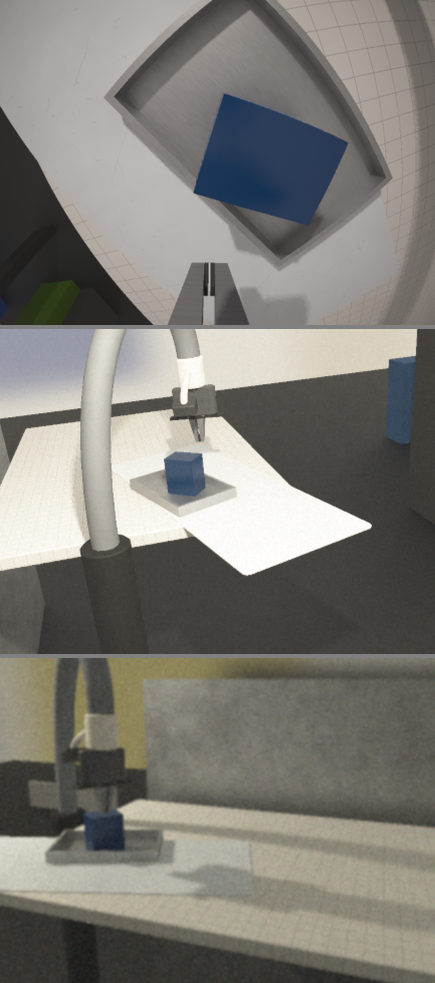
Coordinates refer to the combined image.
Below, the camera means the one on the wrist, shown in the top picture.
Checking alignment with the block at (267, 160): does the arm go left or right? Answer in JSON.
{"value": "right"}
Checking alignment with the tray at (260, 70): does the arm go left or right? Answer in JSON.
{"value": "right"}
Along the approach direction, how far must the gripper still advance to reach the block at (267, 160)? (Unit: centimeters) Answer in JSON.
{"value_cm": 1.6}
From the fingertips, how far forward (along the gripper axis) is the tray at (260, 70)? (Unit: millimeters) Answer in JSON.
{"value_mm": 97}
